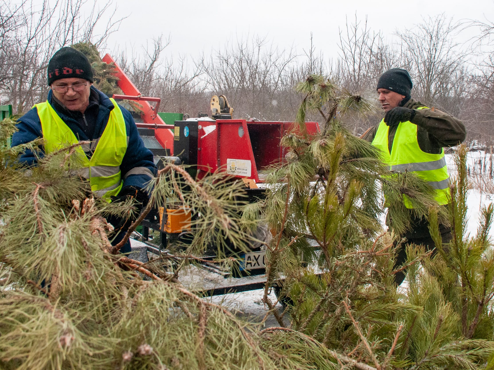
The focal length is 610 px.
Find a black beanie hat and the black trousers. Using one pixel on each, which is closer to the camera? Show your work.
Black beanie hat: pixel (69, 65), depth ≈ 288.5 cm
Black trousers: pixel (417, 242), depth ≈ 358.7 cm
Compare the depths: 288.5 < 358.7
Closer: black beanie hat
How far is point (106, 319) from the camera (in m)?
1.740
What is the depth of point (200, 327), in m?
1.765
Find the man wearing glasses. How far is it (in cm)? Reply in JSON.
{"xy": [91, 124], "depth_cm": 299.0}
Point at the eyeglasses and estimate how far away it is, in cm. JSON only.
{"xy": [73, 87], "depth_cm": 291.2}
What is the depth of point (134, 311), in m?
1.709
